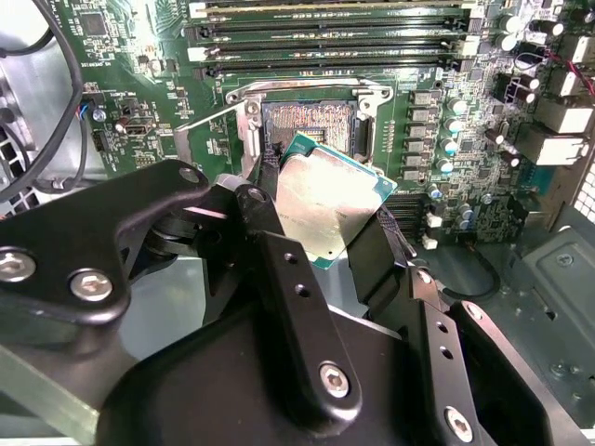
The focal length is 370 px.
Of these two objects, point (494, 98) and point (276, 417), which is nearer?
point (276, 417)

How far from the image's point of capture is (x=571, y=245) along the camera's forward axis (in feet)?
0.710

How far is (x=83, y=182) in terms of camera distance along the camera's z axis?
0.912ft

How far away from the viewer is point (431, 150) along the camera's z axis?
9.73 inches

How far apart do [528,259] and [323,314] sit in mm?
213

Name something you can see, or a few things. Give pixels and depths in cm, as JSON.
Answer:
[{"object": "cpu", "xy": [330, 200], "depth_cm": 14.4}]

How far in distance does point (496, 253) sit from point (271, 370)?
265 mm

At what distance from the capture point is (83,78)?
0.222 meters

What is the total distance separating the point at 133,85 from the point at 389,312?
0.204 metres

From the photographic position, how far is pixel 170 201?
0.095m

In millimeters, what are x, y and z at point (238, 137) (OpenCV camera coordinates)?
(-35, -51, 225)

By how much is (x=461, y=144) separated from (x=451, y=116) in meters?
0.022

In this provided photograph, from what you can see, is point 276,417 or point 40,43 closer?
point 276,417

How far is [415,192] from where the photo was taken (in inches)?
10.43

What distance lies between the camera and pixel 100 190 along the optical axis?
0.085 m

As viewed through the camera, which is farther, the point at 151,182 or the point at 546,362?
the point at 546,362

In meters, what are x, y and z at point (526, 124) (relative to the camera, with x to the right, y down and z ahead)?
(0.147, -0.062, 0.232)

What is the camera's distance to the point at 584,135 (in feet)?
0.695
